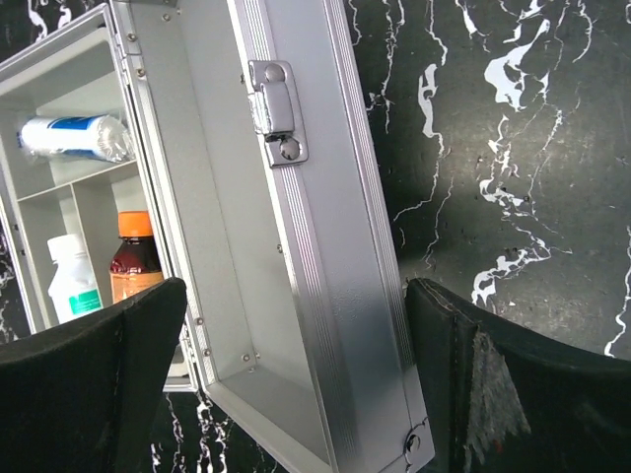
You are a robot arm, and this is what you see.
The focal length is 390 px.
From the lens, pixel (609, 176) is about 25 cm away.
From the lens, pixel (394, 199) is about 30 cm away.
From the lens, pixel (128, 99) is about 24 cm away.
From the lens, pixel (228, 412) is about 22 cm away.
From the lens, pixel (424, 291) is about 13 cm away.
